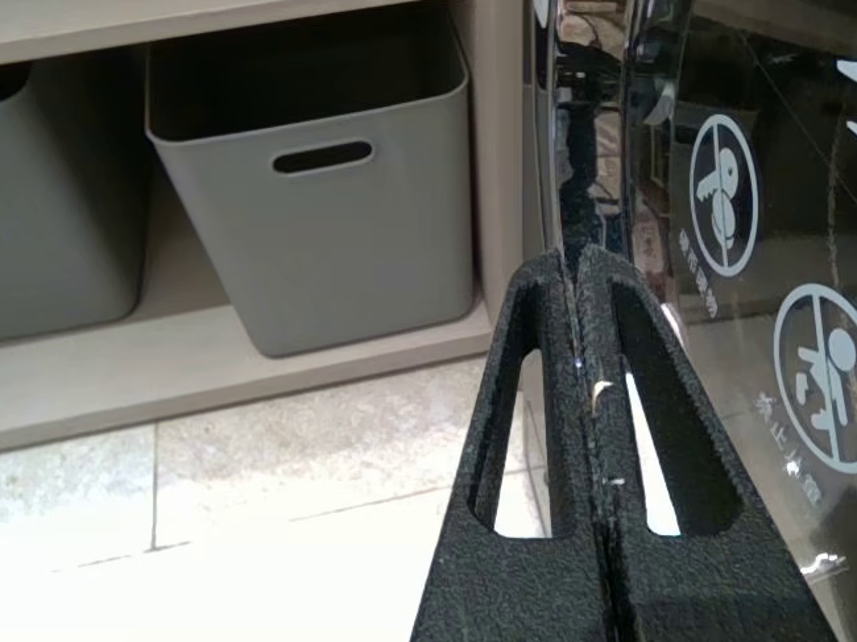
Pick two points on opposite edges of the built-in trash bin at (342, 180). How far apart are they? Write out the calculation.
True size: about 23.6 cm
Edge pixels: (185, 204), (468, 161)
Apparent size = sqrt((468 - 185)^2 + (204 - 161)^2) = 286 px
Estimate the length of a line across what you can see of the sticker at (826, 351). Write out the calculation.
True size: about 5.3 cm
Edge pixels: (812, 284), (853, 473)
Apparent size = sqrt((853 - 812)^2 + (473 - 284)^2) = 193 px
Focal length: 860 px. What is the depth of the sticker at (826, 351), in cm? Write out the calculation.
Distance = focal length * true size / apparent size = 860 * 5.3 / 193 = 23.6 cm
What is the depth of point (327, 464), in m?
0.849
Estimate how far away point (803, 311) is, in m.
0.242
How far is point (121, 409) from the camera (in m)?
0.857
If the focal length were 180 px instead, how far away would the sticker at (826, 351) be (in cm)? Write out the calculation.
Distance = focal length * true size / apparent size = 180 * 5.3 / 193 = 4.9 cm
